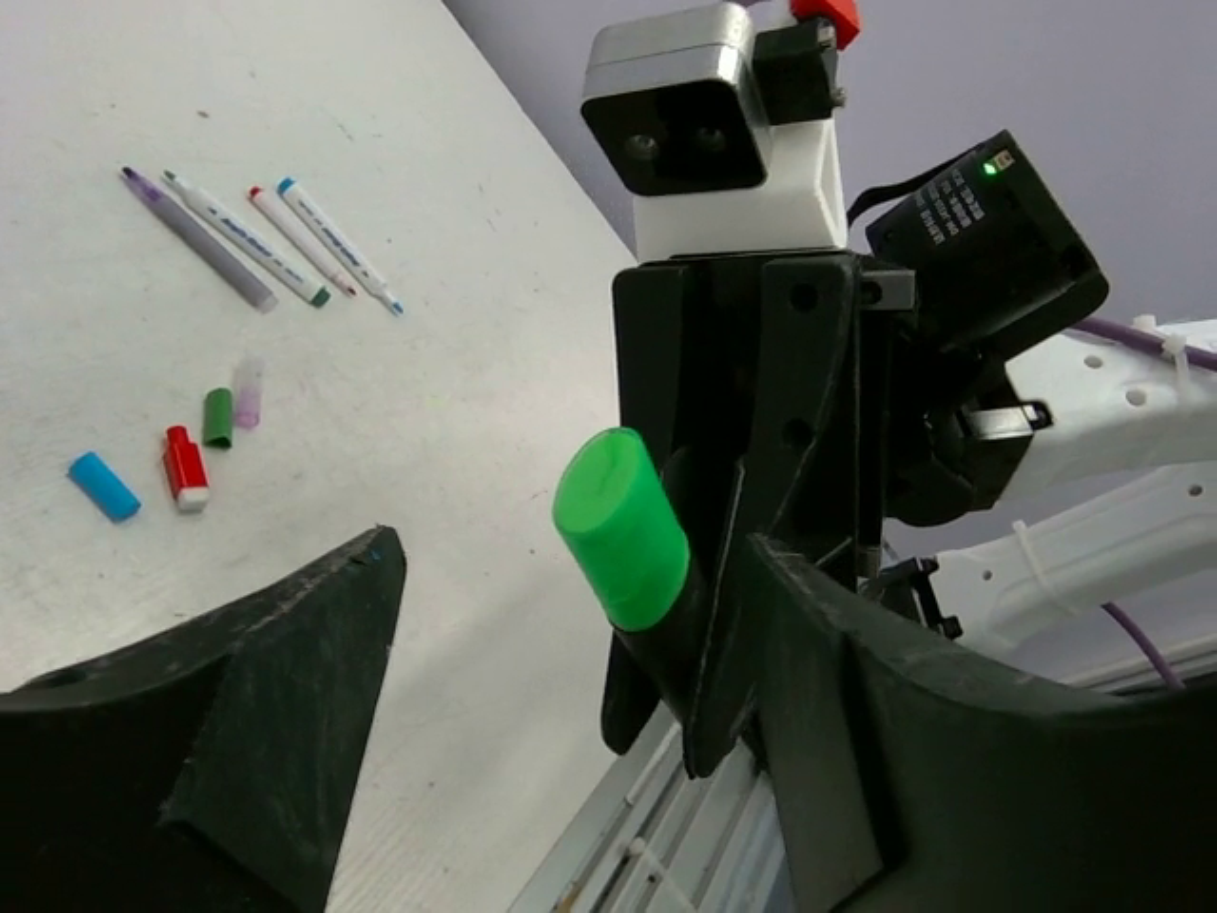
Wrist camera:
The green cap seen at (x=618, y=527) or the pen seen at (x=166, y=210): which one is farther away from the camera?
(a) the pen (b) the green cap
a
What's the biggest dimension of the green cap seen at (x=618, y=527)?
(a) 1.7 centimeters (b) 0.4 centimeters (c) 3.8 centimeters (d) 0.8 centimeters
c
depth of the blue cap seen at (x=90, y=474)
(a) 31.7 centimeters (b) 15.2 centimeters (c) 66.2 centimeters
a
